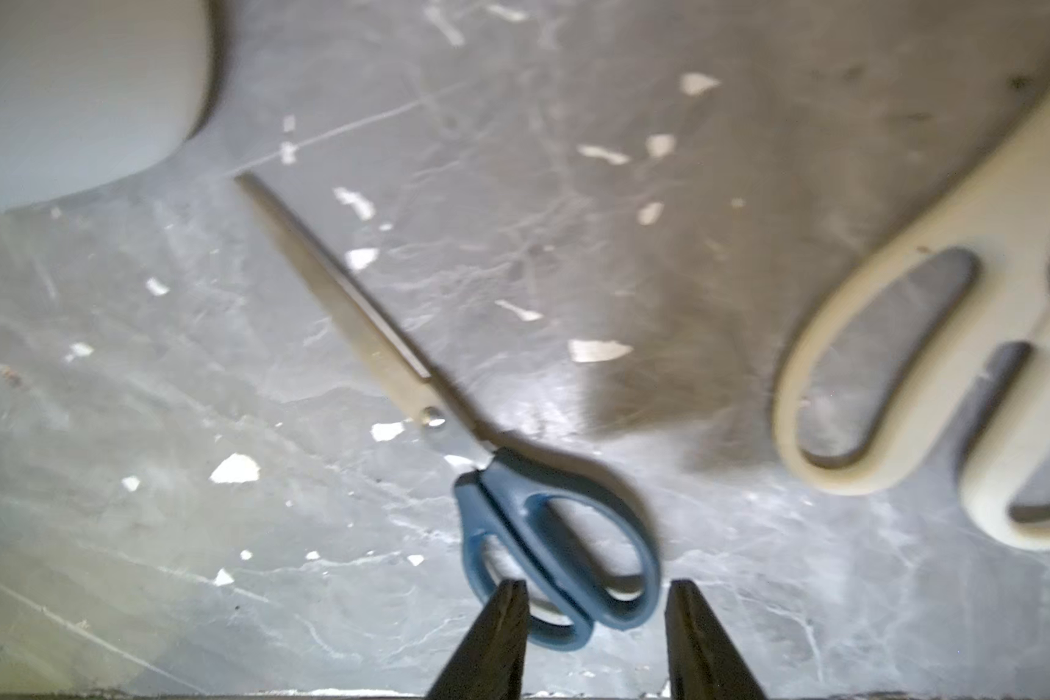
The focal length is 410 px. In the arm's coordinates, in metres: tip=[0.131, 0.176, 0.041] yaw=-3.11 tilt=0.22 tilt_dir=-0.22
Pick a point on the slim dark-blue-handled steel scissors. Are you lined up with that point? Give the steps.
Slim dark-blue-handled steel scissors: pixel (505, 489)
Spot straight below the gripper: (612, 489)
Error right in the image ≈ -0.035 m
Error up in the image ≈ -0.002 m
Image right, in the arm's axes = (cos(yaw), sin(yaw)) = (cos(-3.11), sin(-3.11)) = (-1.000, -0.032)
Image up, in the arm's axes = (-sin(yaw), cos(yaw)) = (0.032, -1.000)
Move = error right × image right + error up × image up = -0.035 × (-1.000, -0.032) + (-0.002) × (0.032, -1.000) = (0.035, 0.003) m
Target = tip + move = (0.131, 0.176) + (0.035, 0.003) = (0.166, 0.179) m
Length of the move = √(0.035² + 0.003²) = 0.035 m
Lined up (within 0.02 m)? 0.035 ≥ 0.02, so no
